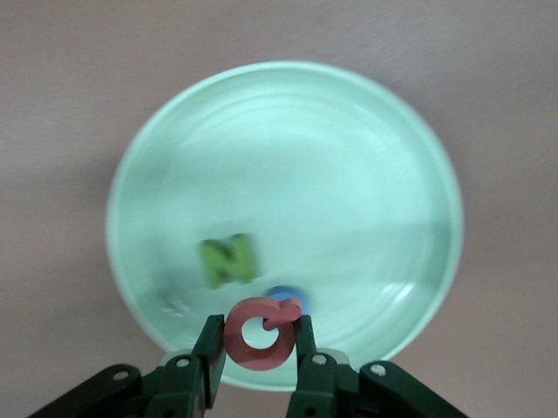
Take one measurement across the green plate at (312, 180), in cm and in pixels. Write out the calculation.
Real span: about 19.3 cm
Edges: (111, 194), (461, 227)
Apparent span = sqrt((461 - 111)^2 + (227 - 194)^2) = 352 px
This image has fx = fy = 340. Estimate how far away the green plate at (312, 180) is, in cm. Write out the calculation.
Depth = focal length * real span / apparent span = 340 * 19.3 / 352 = 18.6 cm
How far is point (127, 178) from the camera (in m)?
0.182
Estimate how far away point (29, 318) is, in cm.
23.5
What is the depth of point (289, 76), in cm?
17.3
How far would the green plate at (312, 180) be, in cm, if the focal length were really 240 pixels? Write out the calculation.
Depth = focal length * real span / apparent span = 240 * 19.3 / 352 = 13.2 cm
